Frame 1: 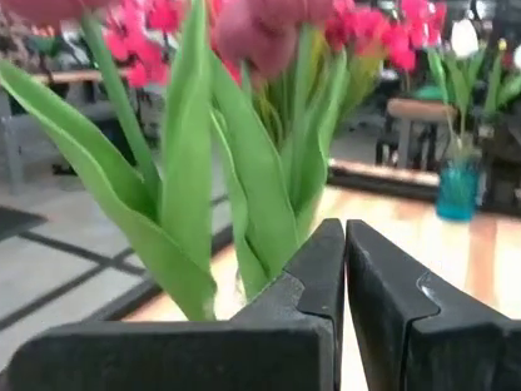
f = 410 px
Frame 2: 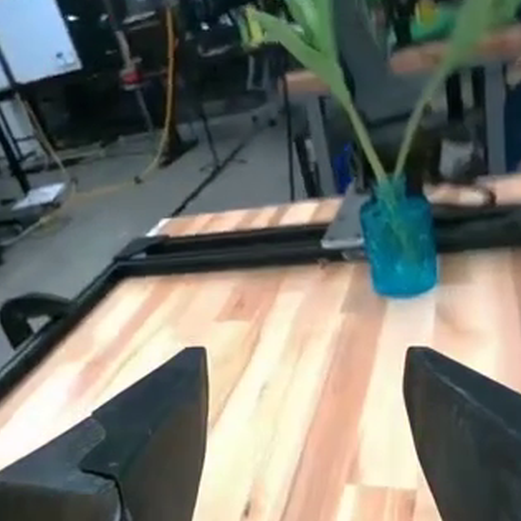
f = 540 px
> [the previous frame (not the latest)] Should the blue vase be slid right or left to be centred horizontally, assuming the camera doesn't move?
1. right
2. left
2
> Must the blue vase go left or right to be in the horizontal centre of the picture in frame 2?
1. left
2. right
1
